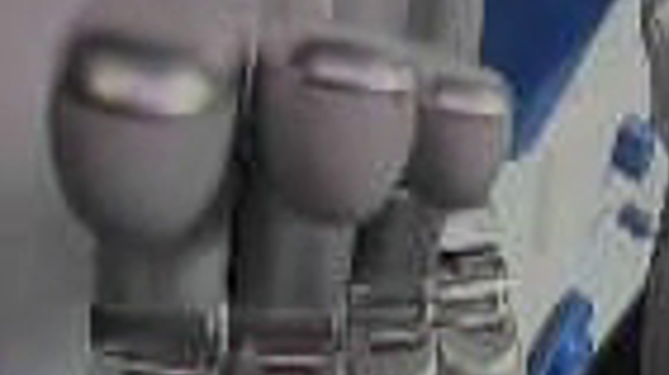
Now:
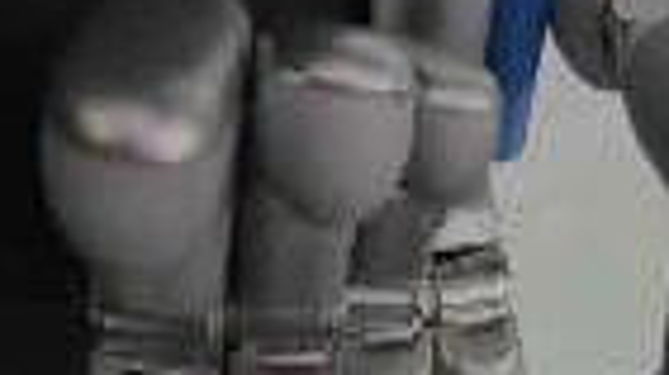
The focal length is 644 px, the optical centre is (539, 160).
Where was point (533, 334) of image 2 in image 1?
out of view
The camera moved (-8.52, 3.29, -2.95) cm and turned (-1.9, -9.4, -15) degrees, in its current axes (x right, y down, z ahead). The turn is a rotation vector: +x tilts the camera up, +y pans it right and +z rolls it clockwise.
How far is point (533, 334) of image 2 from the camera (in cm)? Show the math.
In image 1: out of view, so can't triangulate
Depth by eye ≈ 24.0 cm
